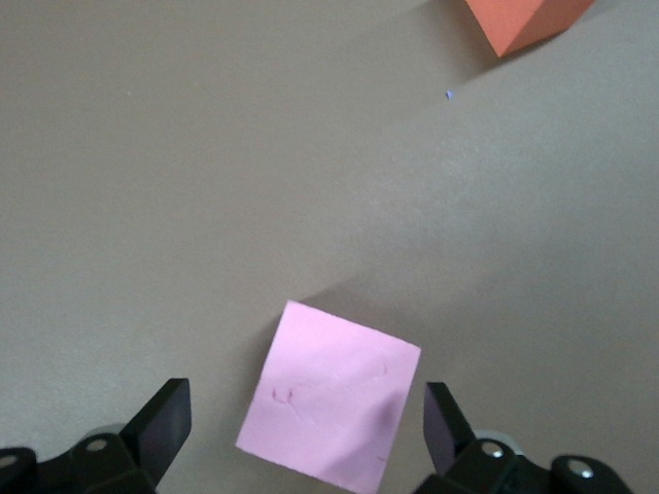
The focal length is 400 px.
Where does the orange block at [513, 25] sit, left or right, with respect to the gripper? right
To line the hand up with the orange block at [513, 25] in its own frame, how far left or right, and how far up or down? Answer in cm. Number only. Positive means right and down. [11.9, -19.2]
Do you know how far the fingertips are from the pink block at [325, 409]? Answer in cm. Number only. 0.9
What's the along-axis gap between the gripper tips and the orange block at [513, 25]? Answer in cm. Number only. 9.2
